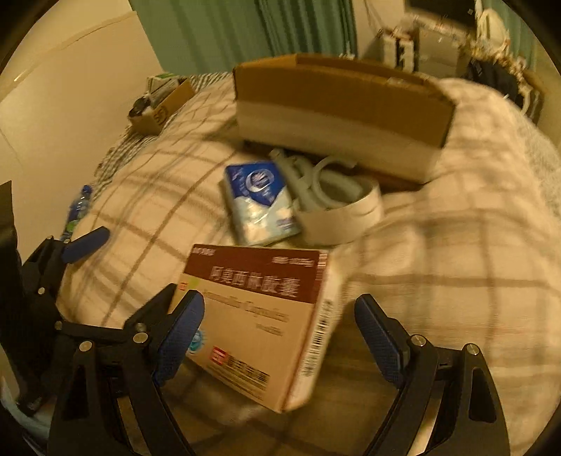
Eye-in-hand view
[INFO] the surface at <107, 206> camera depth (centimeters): 17.1
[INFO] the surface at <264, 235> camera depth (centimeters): 17.4
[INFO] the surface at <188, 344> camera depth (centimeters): 8.4
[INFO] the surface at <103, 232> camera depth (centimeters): 15.3
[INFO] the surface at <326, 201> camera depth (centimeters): 19.7
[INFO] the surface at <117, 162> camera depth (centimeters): 51.7
